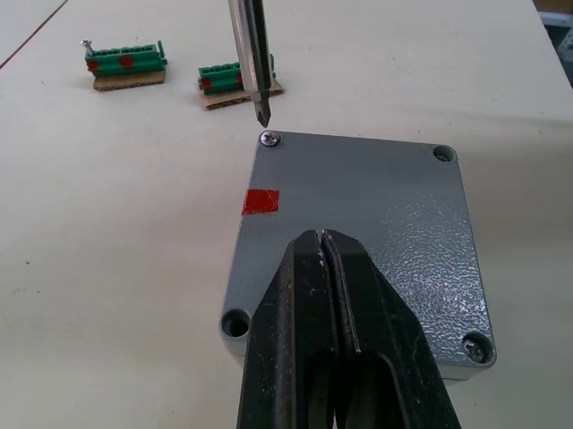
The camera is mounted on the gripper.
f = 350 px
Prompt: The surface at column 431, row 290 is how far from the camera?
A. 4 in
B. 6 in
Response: A

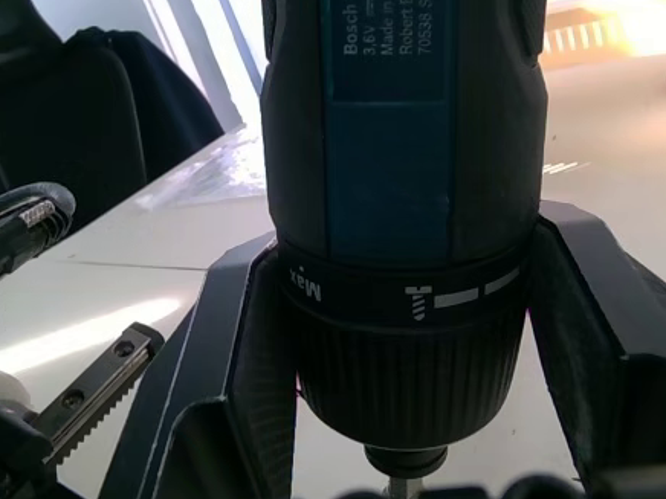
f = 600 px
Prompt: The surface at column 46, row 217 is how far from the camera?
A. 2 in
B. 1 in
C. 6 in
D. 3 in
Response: C

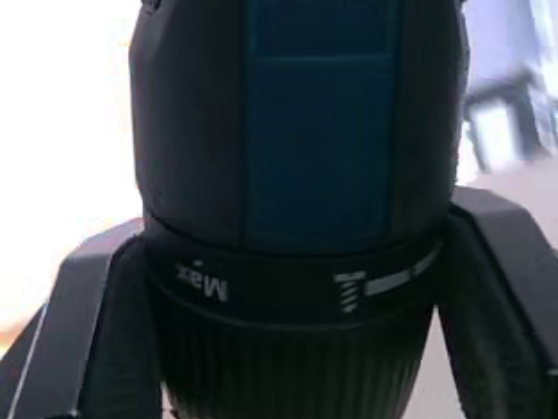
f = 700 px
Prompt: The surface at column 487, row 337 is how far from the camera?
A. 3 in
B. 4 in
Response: A

